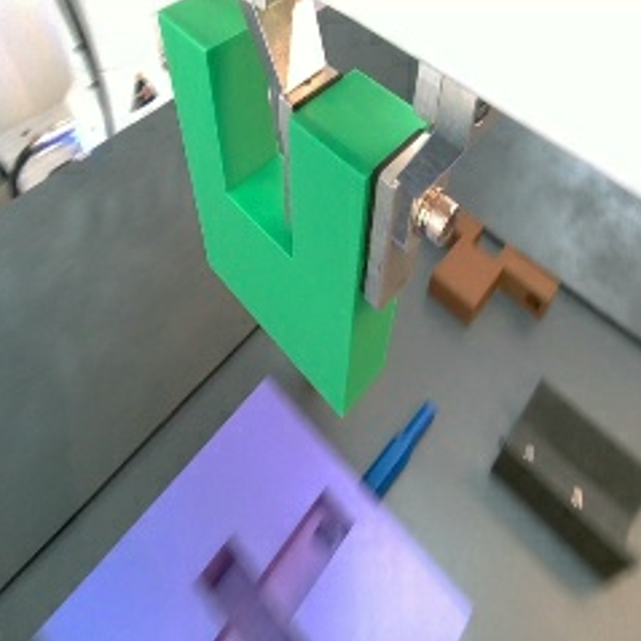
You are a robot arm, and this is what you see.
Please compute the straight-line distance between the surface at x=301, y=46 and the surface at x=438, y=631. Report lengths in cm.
30.8 centimeters
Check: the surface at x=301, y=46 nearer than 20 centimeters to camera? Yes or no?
yes
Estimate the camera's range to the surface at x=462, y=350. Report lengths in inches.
19.5 inches
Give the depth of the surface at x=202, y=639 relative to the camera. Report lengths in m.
0.302 meters
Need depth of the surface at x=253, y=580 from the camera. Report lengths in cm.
34.6 centimeters
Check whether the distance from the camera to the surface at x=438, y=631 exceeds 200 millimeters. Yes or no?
yes
